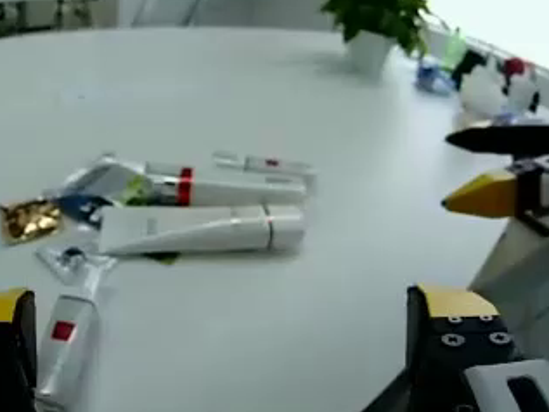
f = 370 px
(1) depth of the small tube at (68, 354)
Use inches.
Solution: 7.5 inches
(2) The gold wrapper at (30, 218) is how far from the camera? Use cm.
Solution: 29.8 centimeters
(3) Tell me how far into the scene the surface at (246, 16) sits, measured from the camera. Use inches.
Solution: 119.0 inches
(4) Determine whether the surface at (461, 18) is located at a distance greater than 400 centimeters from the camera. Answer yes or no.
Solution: no
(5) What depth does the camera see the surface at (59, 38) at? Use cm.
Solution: 83.6 centimeters
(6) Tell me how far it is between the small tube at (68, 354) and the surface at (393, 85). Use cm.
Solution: 104.7 centimeters
